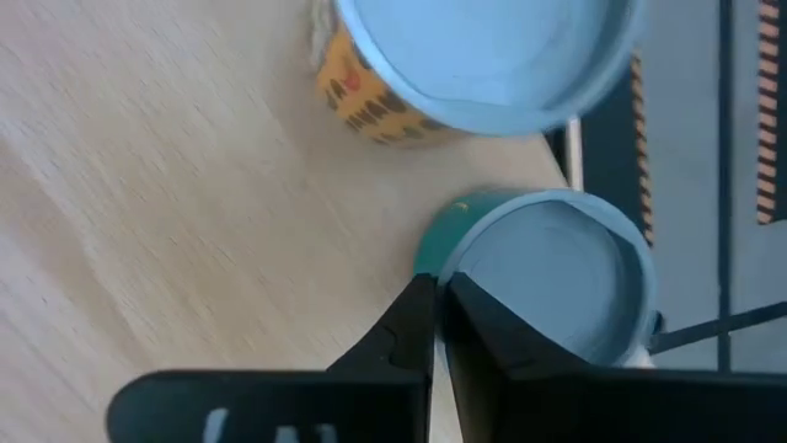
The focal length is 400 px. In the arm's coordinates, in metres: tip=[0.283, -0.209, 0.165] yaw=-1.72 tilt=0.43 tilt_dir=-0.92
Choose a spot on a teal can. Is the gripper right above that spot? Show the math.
Teal can: at (555, 283)
Going straight down, the gripper lands at: (377, 260)
Offset right in the picture ≈ 0.034 m
Offset up in the picture ≈ 0.002 m
Picture right, in the arm's axes = (cos(yaw), sin(yaw)) = (cos(-1.72), sin(-1.72)) = (-0.149, -0.989)
Picture up, in the arm's axes = (-sin(yaw), cos(yaw)) = (0.989, -0.149)
Move = offset right * picture right + offset up * picture up = 0.034 * (-0.149, -0.989) + 0.002 * (0.989, -0.149) = (-0.003, -0.034) m
Target = tip + move = (0.283, -0.209) + (-0.003, -0.034) = (0.280, -0.243) m
Length of the move = sqrt((-0.003)^2 + (-0.034)^2) = 0.034 m
Lined up (within 0.02 m)? 0.034 >= 0.02, so no
